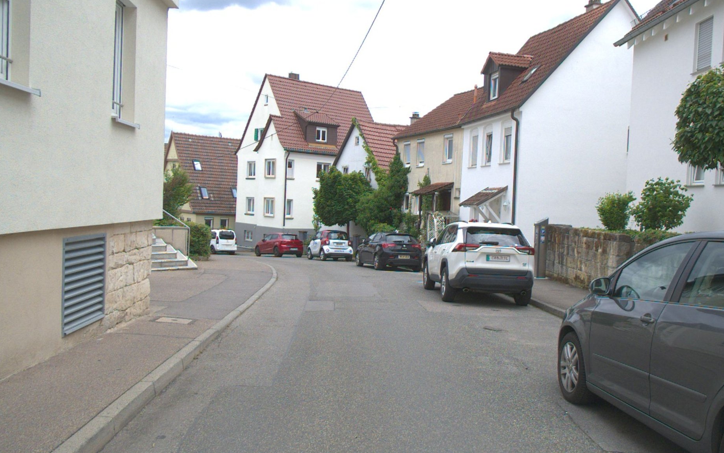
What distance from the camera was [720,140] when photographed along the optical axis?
34.4ft

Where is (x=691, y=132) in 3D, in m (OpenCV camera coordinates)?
(5.81, -1.58, 11.04)

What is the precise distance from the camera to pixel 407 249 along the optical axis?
23.7 metres

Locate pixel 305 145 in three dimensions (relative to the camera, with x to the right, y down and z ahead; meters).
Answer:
(-4.38, -5.97, 48.71)

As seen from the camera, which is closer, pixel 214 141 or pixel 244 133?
pixel 244 133

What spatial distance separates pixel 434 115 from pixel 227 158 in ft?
101

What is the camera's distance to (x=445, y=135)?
30.7 metres

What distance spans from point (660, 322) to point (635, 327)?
0.97 ft

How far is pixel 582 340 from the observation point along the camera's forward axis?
5.76 metres

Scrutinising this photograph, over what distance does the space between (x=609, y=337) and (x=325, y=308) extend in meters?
6.97

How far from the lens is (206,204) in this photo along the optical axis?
187ft

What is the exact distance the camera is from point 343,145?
138 ft

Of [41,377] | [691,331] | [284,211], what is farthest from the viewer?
[284,211]

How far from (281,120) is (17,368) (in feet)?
146

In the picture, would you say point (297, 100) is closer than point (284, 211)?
No

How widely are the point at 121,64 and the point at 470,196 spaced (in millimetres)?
21629

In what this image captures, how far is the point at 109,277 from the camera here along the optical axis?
7577 mm

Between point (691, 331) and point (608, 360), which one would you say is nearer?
point (691, 331)

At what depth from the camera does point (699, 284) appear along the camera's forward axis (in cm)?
420

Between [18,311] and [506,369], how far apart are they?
480cm

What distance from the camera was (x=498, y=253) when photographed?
12.6m

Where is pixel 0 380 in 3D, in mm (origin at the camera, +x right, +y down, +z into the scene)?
(-2915, 1184, 5146)

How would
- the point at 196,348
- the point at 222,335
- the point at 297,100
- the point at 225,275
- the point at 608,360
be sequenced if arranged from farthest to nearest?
the point at 297,100, the point at 225,275, the point at 222,335, the point at 196,348, the point at 608,360
